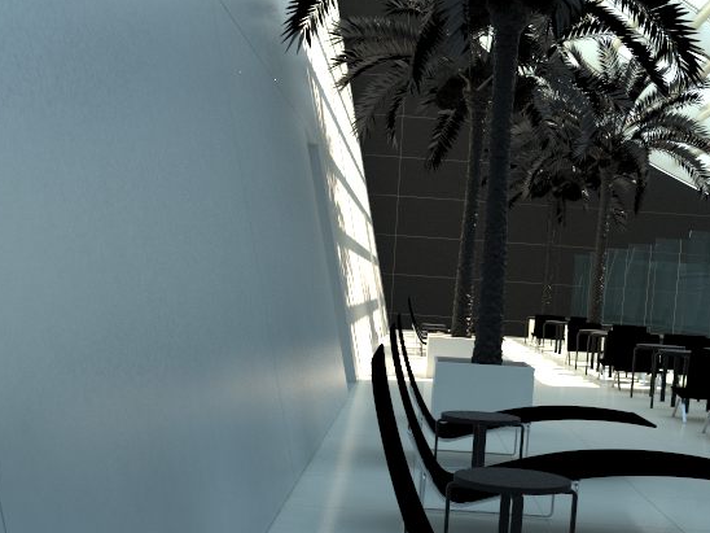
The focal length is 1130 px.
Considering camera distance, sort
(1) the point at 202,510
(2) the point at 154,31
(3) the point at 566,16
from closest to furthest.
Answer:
1. (1) the point at 202,510
2. (2) the point at 154,31
3. (3) the point at 566,16

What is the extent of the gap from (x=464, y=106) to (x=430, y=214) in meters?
18.3

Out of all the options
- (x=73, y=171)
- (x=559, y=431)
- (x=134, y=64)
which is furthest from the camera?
(x=559, y=431)

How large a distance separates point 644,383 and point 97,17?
15592 millimetres

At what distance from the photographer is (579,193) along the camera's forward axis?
1290 inches

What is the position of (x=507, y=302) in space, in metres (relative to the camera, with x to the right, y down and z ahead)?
(4.89, 1.16, 36.31)

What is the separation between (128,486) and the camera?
3583 mm

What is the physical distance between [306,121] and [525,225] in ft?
74.8

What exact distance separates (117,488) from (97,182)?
3.53 ft

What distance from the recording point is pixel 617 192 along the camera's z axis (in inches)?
1425

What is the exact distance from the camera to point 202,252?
5650 mm

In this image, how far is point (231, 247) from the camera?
6583 millimetres

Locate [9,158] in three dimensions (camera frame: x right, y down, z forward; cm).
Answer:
(-90, -27, 309)

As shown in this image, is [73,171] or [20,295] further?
[73,171]

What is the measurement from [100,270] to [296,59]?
10920mm

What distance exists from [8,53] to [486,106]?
14.8m

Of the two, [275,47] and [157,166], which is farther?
[275,47]

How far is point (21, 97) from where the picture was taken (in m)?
3.30

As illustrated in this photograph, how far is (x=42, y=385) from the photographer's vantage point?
9.77 feet

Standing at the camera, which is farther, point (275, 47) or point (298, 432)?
point (275, 47)

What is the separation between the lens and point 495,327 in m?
11.8

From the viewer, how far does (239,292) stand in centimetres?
657

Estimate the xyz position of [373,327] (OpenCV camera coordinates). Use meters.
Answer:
(0.41, 1.32, 24.45)
